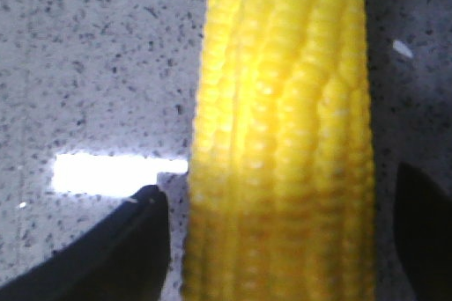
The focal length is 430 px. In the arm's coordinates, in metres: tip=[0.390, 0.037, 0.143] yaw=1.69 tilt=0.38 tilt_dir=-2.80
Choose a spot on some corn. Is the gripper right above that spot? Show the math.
Corn: pixel (279, 243)
Going straight down, the gripper lands at: (286, 213)
Gap right in the picture ≈ 0.001 m
Gap up in the picture ≈ -0.001 m
Picture right, in the arm's axes = (cos(yaw), sin(yaw)) = (cos(1.69), sin(1.69)) = (-0.119, 0.993)
Picture up, in the arm's axes = (-sin(yaw), cos(yaw)) = (-0.993, -0.119)
Move = gap right · picture right + gap up · picture up = 0.001 · (-0.119, 0.993) + (-0.001) · (-0.993, -0.119) = (0.001, 0.001) m
Goal = tip + move = (0.390, 0.037) + (0.001, 0.001) = (0.391, 0.038) m
Distance to move = √(0.001² + 0.001²) = 0.001 m
Lined up (within 0.02 m)? 0.001 < 0.02, so yes
